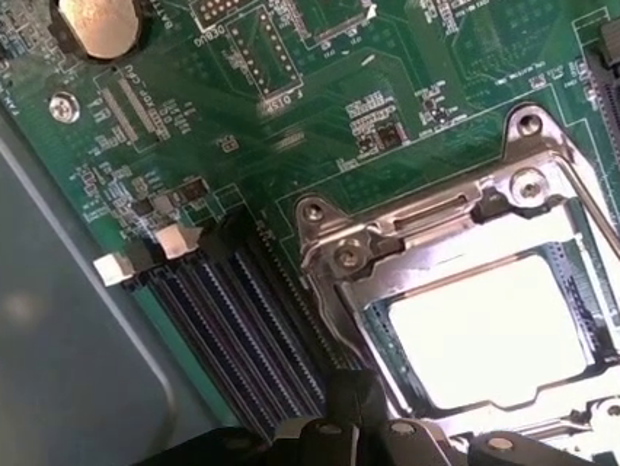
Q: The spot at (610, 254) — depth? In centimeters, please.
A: Estimated at 13.8 cm.
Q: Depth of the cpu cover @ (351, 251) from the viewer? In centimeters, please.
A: It's about 14.5 cm away.
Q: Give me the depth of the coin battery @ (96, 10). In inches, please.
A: I'd say 5.1 in.
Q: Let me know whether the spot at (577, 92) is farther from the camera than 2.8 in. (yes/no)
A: Yes
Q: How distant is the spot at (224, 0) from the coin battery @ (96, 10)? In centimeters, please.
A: About 3.0 cm apart.
